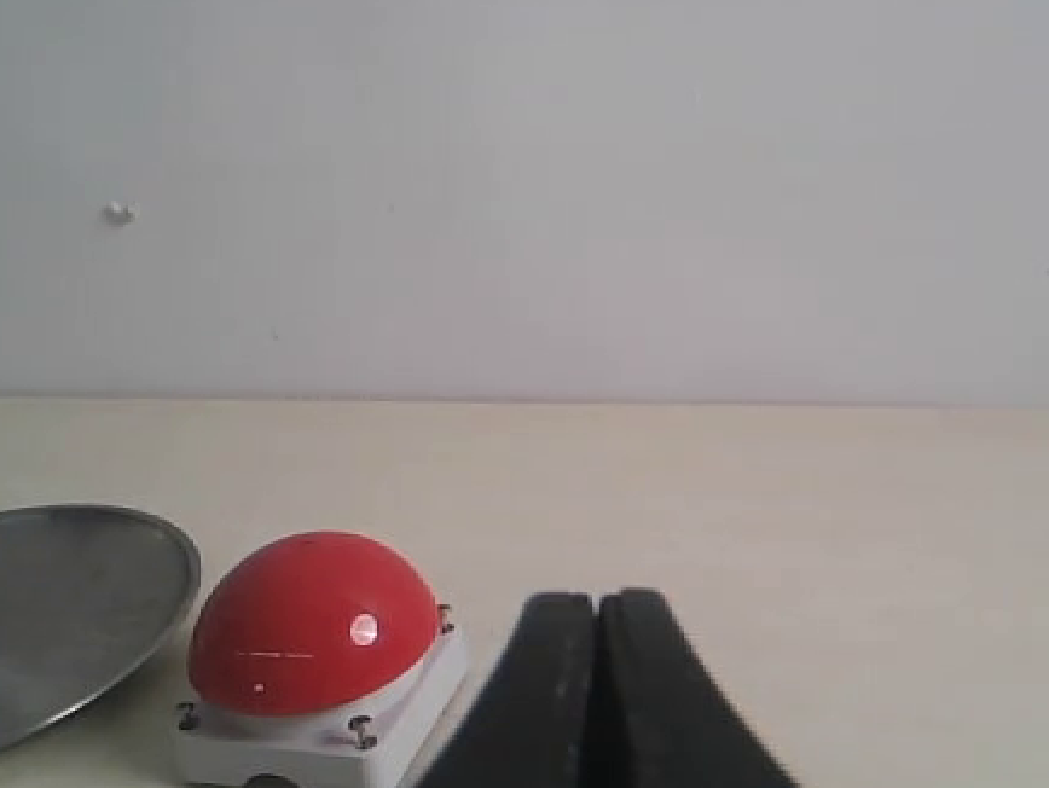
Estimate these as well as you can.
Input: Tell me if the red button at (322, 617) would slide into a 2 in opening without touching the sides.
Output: no
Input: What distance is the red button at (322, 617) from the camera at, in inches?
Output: around 16.6 in
